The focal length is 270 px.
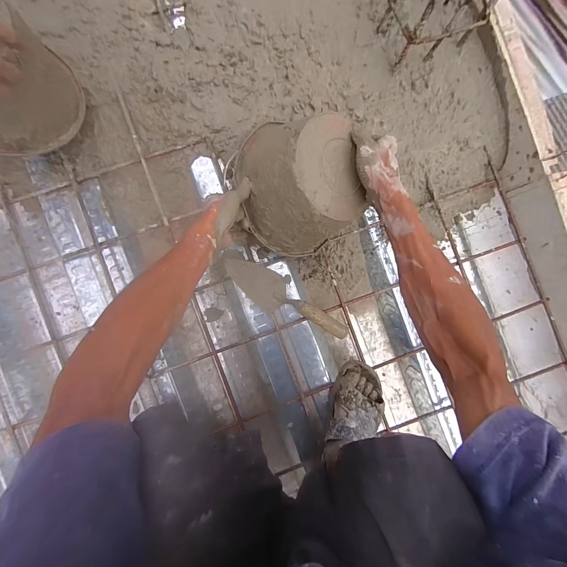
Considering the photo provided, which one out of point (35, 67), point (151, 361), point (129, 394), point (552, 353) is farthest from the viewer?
point (552, 353)

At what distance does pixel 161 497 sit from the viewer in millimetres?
209

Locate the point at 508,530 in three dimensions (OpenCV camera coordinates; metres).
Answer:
(0.149, 0.163, 0.182)

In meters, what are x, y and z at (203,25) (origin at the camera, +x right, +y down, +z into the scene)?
(-0.177, -0.571, 0.607)

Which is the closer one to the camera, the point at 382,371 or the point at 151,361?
the point at 151,361

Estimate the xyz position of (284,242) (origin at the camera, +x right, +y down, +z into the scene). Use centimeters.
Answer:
(0.2, -7.7, 51.4)

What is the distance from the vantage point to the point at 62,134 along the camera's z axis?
20.96 inches

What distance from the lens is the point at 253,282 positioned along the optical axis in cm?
57.4

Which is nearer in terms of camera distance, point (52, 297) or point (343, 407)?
point (343, 407)

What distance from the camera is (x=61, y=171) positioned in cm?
59.2

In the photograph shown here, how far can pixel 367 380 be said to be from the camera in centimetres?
59.0

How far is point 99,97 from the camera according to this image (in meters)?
0.59

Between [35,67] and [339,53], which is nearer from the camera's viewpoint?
[35,67]

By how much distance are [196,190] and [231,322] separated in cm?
31.6

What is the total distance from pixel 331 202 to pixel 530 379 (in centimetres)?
68.8

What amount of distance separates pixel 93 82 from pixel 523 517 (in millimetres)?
904

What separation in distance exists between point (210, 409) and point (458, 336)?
55.6 centimetres

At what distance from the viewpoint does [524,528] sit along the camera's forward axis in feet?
0.59

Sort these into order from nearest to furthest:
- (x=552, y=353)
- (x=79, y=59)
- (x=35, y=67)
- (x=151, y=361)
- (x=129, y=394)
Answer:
(x=129, y=394)
(x=151, y=361)
(x=35, y=67)
(x=79, y=59)
(x=552, y=353)

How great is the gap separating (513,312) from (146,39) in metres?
1.04

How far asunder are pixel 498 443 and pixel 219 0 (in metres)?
0.89

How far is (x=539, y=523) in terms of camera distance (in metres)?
0.18

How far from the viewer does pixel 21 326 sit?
63.5 cm
